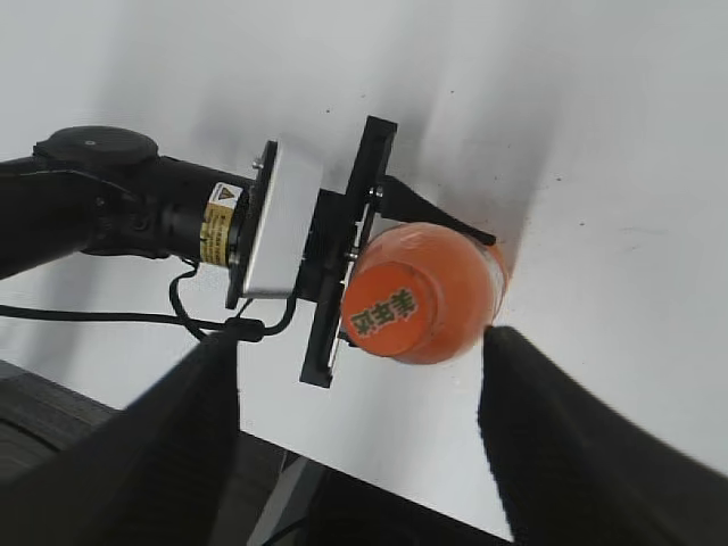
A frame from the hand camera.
(1) I want to know how far the spot at pixel (x=688, y=241) is from the camera. Answer in inches.
Solution: 14.1 inches.
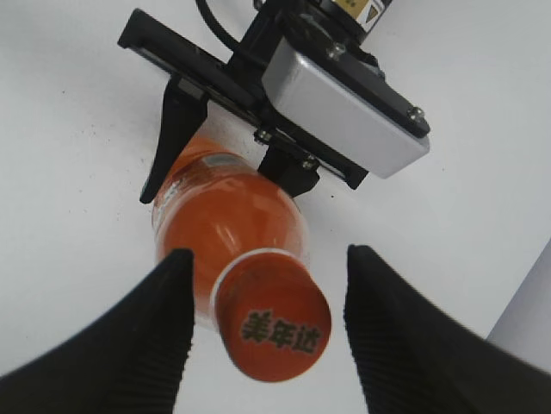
(2) I want to know how far the spot at pixel (x=302, y=298) is from the camera. Answer in inches.
Solution: 4.2 inches.
